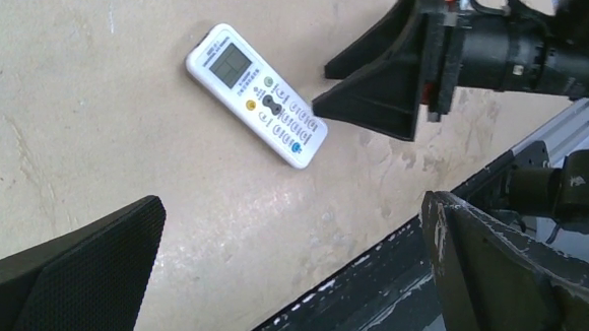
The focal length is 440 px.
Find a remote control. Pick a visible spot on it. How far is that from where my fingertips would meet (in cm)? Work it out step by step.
Where the fingertips would meet: at (298, 198), depth ≈ 14.8 cm
Remote control: at (226, 64), depth ≈ 32.9 cm
Forward = object depth - fingertip depth = 32.9 - 14.8 = 18.1 cm
Right of the fingertips ≈ -6.3 cm
Down from the fingertips ≈ -7.1 cm
Straight-line distance = √(forward² + right² + down²) = √(18.1² + (-6.3)² + (-7.1)²) = 20.4 cm
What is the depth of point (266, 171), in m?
0.371
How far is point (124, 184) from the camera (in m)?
0.304
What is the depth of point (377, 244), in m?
0.443
